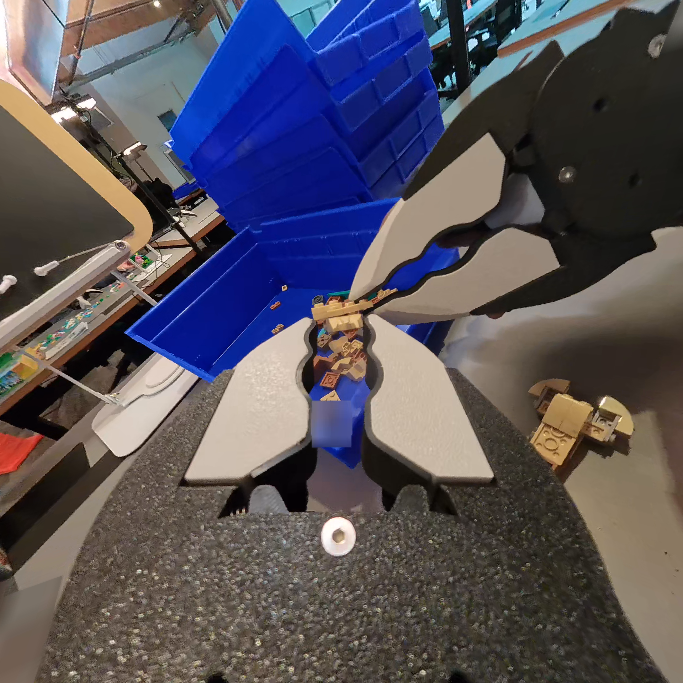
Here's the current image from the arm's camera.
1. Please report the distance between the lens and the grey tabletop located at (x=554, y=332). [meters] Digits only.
0.220
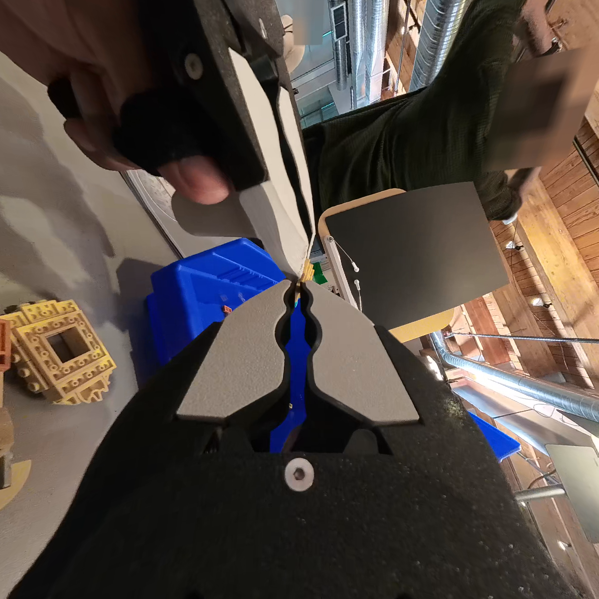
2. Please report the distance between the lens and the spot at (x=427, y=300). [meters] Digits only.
0.568
